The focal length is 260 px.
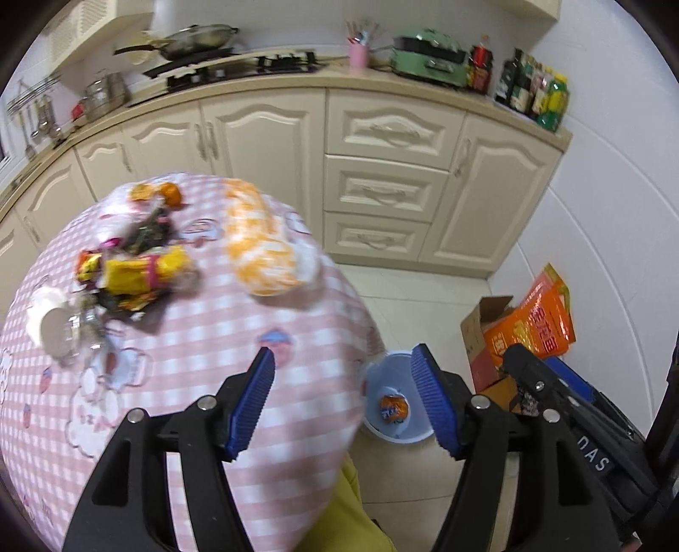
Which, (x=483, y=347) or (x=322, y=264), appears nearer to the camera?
(x=322, y=264)

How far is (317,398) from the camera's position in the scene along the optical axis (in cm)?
15.6

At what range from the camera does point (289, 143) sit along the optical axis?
711 mm

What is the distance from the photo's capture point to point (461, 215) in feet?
2.879

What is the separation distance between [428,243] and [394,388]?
0.575m

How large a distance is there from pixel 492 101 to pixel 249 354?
1.052m

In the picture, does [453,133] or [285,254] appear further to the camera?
[453,133]

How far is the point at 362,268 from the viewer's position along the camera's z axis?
3.800ft

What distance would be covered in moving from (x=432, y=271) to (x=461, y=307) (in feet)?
0.693

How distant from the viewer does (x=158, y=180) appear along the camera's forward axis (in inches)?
12.53

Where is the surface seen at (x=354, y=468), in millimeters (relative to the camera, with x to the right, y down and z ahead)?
(19, 273, 316)

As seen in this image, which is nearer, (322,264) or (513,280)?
(322,264)

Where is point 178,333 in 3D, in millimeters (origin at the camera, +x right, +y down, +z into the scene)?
(-129, 39, 175)

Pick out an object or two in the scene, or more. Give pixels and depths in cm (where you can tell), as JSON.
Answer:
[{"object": "puffy orange-and-white plastic bag", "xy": [259, 242], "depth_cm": 18.8}, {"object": "tabletop", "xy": [212, 340], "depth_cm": 17.5}, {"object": "crumpled orange wrapper", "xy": [393, 408], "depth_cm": 76.4}, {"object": "clear glass jar", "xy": [70, 336]}]

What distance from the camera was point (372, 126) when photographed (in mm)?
655

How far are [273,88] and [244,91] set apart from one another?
9.0 centimetres

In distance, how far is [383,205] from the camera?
0.882m

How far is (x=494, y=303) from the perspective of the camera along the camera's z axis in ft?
2.935
